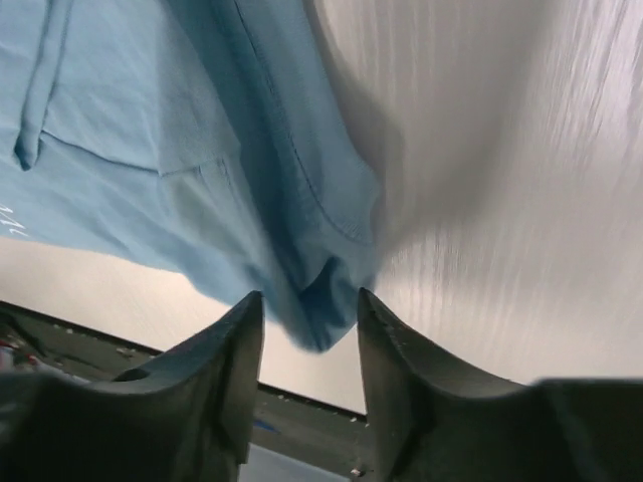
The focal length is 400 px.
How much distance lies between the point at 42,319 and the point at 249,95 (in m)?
0.387

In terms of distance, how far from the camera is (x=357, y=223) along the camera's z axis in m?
0.126

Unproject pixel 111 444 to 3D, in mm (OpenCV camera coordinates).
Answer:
(-23, 21, 42)

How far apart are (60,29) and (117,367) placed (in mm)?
346

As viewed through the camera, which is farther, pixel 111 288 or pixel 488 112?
pixel 111 288

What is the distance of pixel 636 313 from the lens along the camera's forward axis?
0.125 m

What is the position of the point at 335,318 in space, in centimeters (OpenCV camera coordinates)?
(0.5, 2.8, 15.0)

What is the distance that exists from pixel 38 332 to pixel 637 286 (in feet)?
1.639

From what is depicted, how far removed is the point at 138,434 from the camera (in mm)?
48

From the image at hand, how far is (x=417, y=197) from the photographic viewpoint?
126mm

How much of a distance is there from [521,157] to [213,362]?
0.305ft

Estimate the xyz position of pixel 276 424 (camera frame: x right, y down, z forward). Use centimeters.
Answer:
(-3.6, 14.7, 31.9)

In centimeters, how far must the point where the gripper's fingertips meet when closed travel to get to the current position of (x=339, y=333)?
1.8

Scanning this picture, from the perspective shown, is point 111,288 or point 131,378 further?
point 111,288

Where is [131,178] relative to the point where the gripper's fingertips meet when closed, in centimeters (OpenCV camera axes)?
(-6.9, -4.5, 0.1)

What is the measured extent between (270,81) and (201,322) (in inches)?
7.07

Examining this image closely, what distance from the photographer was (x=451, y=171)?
0.377ft

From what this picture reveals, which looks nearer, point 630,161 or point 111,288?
point 630,161

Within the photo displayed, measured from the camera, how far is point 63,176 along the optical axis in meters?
0.167

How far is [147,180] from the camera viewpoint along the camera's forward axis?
0.481 ft

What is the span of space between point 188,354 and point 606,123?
0.110 meters

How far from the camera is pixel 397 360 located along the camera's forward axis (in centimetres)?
8.3

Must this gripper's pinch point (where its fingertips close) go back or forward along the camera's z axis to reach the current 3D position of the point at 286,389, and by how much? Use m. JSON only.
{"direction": "forward", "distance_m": 0.120}

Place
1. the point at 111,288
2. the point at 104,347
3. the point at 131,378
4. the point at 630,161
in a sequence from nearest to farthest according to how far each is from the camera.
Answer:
the point at 131,378 → the point at 630,161 → the point at 111,288 → the point at 104,347

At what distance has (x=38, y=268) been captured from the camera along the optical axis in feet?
0.959

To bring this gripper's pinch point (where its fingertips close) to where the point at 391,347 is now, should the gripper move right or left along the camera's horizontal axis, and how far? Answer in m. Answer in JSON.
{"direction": "right", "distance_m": 0.020}

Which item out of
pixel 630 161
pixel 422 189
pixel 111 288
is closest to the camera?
pixel 630 161
